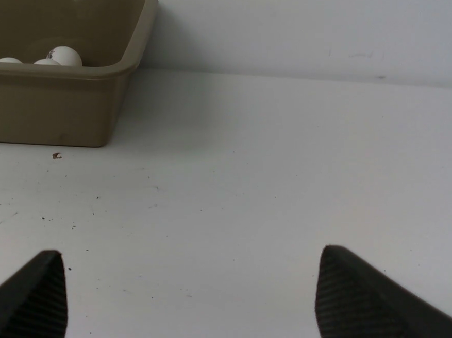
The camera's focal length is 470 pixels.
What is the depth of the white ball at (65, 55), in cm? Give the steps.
Physical span ≈ 3.8 cm
Edges: (48, 55), (80, 56)
Apparent span = √((80 - 48)² + (56 - 55)²) = 32 px
Depth = focal length · physical span / apparent span = 470 · 3.8 / 32 = 55.8 cm
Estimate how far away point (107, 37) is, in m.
0.554
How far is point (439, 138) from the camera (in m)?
0.481
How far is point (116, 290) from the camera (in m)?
0.306
